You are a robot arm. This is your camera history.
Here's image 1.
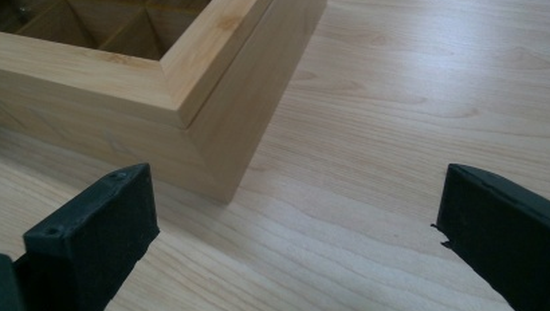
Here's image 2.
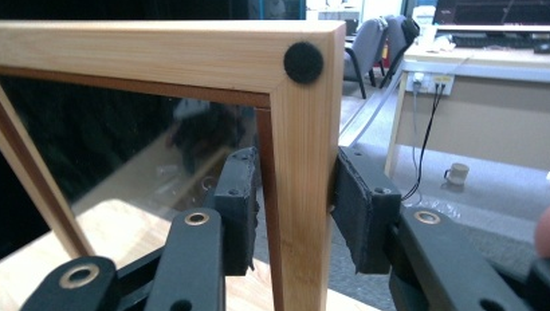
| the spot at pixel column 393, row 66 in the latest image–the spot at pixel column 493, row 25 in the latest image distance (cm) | 193.9 |
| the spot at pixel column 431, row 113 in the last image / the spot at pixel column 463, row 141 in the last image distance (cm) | 18.5 |
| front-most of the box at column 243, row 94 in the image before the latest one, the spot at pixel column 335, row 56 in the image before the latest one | box at column 243, row 94 in the image before the latest one |
